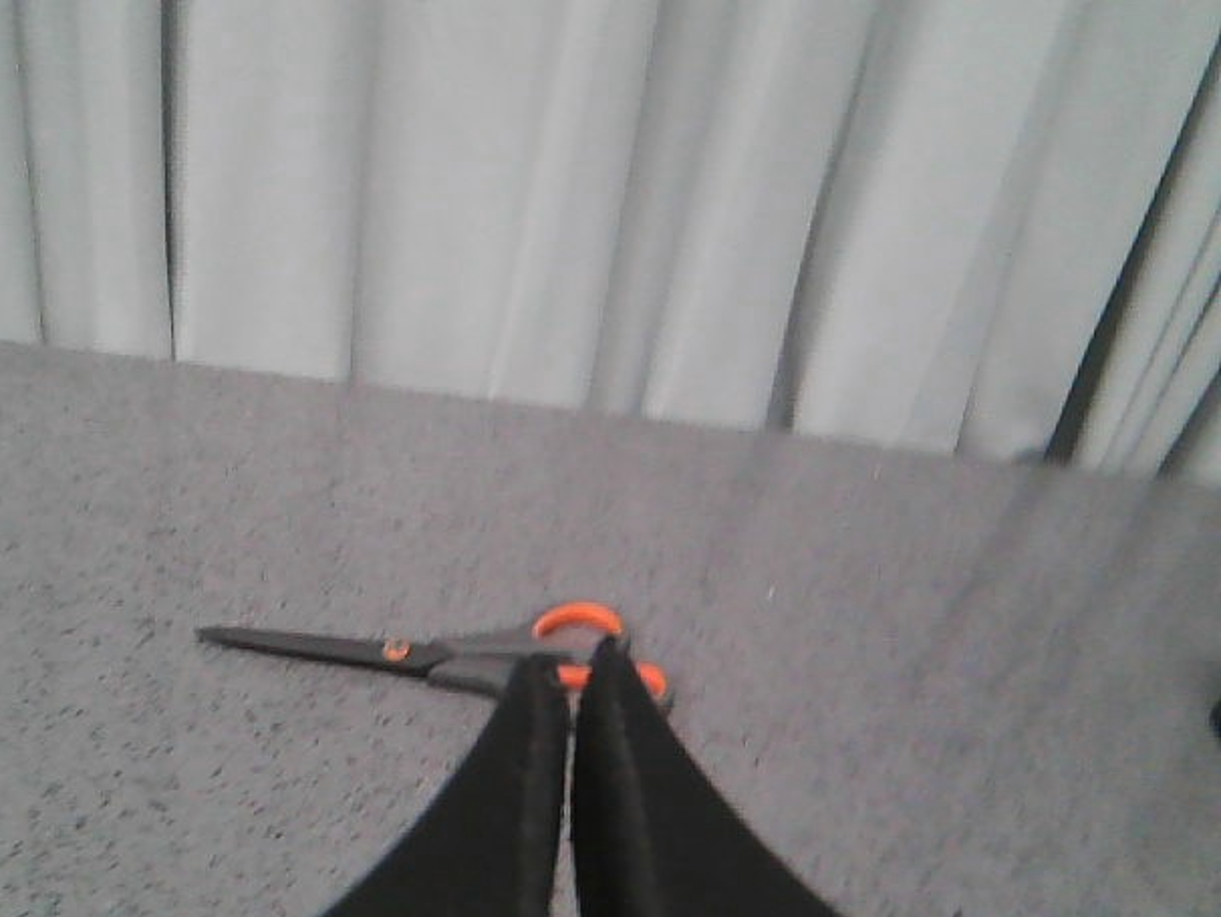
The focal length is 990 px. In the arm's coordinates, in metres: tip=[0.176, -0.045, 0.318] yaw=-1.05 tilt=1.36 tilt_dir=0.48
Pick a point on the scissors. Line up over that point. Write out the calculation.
Scissors: at (466, 664)
Where the gripper would land: below the image
Gap right in the image ≈ 0.003 m
Gap up in the image ≈ 0.224 m
Image right, in the arm's axes = (cos(yaw), sin(yaw)) = (cos(-1.05), sin(-1.05)) = (0.498, -0.867)
Image up, in the arm's axes = (-sin(yaw), cos(yaw)) = (0.867, 0.498)
Move = gap right × image right + gap up × image up = 0.003 × (0.498, -0.867) + 0.224 × (0.867, 0.498) = (0.196, 0.109) m
Target = tip + move = (0.176, -0.045) + (0.196, 0.109) = (0.372, 0.064) m
Length of the move = √(0.196² + 0.109²) = 0.224 m
Lined up before the move (within 0.02 m)? 0.224 ≥ 0.02, so no
